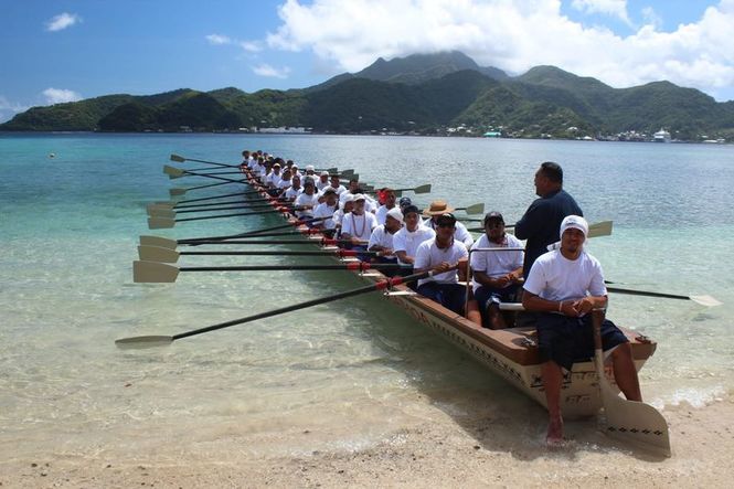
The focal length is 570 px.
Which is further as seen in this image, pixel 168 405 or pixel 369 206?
pixel 369 206

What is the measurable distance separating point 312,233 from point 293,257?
1494 mm

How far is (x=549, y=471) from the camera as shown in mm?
4523

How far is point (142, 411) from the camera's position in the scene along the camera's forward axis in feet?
19.1

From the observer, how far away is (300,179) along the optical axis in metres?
17.9

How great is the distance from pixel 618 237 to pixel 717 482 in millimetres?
12803

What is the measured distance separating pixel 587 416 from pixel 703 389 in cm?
189

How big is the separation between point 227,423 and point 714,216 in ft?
70.1

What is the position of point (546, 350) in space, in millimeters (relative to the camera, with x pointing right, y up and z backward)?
(1531, -902, -4855)

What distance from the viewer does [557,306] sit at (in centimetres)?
492

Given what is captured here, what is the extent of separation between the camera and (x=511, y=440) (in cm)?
502

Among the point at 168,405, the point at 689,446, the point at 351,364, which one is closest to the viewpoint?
the point at 689,446

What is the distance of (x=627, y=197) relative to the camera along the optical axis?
2786 cm

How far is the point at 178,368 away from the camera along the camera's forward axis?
22.7 ft

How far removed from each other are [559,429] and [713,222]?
1831 cm

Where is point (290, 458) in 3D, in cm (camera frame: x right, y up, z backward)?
(-65, -183, -489)

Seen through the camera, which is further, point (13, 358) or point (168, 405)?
point (13, 358)

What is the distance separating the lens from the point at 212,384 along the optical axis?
254 inches

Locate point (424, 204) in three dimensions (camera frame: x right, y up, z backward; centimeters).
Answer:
(237, 164, -2356)

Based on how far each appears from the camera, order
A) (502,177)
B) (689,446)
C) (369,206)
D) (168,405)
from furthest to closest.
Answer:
1. (502,177)
2. (369,206)
3. (168,405)
4. (689,446)

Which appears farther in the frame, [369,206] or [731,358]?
[369,206]

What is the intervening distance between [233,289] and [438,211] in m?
4.27

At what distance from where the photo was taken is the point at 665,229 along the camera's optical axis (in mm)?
17969
